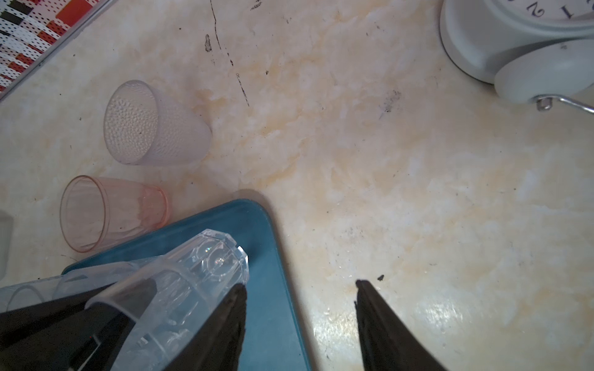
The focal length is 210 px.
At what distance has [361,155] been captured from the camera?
0.679 ft

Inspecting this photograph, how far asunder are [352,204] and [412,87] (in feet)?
0.383

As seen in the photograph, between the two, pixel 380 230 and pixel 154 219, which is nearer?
pixel 380 230

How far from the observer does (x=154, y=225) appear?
26.3 centimetres

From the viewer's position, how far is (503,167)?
17.3 centimetres

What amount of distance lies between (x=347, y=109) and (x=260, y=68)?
0.115 metres

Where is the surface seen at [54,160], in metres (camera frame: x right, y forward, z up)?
(-0.424, 0.361, 0.036)

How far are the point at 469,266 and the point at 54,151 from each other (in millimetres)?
612

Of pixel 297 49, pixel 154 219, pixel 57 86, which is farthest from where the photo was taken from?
pixel 57 86

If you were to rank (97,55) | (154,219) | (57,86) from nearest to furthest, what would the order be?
1. (154,219)
2. (97,55)
3. (57,86)

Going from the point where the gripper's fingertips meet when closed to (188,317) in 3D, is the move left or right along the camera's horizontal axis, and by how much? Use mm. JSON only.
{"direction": "left", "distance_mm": 81}

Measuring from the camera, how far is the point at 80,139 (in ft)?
1.120

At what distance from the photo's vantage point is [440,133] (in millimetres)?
187

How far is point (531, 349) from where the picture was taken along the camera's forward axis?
16.4 centimetres

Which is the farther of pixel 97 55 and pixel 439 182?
pixel 97 55

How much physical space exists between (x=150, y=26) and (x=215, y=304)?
1.200 feet

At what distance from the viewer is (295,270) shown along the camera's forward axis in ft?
0.731

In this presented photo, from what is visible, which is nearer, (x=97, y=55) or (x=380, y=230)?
(x=380, y=230)

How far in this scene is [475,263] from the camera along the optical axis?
0.176 metres

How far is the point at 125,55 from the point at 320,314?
0.432 m

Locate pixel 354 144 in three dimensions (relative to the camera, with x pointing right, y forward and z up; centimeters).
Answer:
(5.6, 20.9, 3.6)

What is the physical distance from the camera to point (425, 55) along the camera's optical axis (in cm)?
19.3

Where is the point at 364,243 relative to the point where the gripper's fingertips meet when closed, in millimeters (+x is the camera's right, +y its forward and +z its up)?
(64, 108, -5)

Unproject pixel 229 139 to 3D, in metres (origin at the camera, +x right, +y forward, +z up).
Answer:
(-0.084, 0.254, 0.049)

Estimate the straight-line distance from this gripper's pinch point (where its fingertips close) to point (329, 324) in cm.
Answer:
14.5

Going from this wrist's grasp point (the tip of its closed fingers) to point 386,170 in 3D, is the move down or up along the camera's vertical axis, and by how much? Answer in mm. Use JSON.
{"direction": "up", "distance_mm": 61}

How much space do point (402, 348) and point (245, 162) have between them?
0.717ft
